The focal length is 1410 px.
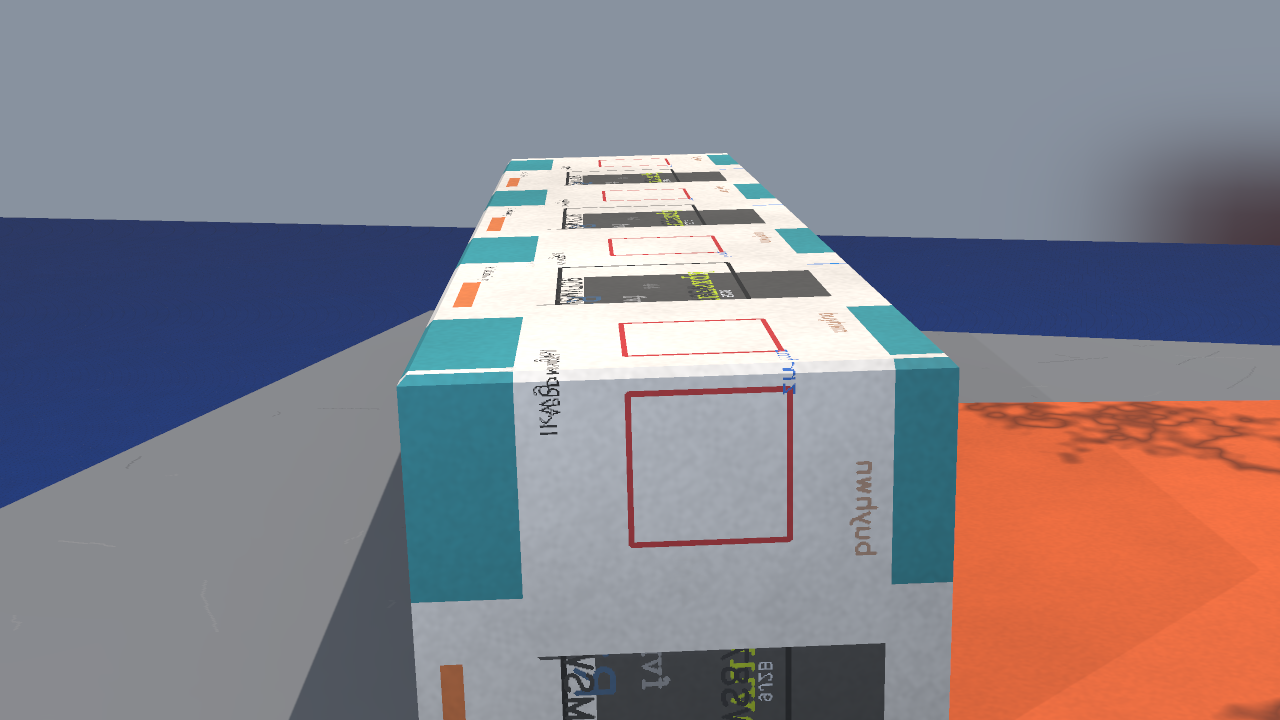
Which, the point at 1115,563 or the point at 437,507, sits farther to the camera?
the point at 1115,563

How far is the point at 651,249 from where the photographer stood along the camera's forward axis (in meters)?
0.181

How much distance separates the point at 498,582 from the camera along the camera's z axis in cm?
12.4

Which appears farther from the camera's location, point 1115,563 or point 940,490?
point 1115,563

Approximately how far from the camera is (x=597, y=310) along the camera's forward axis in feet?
0.474

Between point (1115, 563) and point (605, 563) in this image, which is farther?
point (1115, 563)

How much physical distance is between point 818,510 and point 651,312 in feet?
0.099

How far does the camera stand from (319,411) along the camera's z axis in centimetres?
25.5

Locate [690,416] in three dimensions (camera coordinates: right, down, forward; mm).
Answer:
(4, 5, 121)

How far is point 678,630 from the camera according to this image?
0.126 metres

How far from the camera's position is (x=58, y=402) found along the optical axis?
2728 mm

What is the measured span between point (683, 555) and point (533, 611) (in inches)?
0.56

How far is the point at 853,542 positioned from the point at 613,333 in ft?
0.098

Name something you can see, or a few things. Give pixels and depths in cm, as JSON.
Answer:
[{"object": "box", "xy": [673, 463], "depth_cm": 12.2}]

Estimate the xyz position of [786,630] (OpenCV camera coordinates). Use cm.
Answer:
(1.3, 2.4, 12.6)

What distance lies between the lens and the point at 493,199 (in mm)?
236

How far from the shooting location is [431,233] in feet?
15.713

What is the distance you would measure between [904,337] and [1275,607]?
6.5 cm
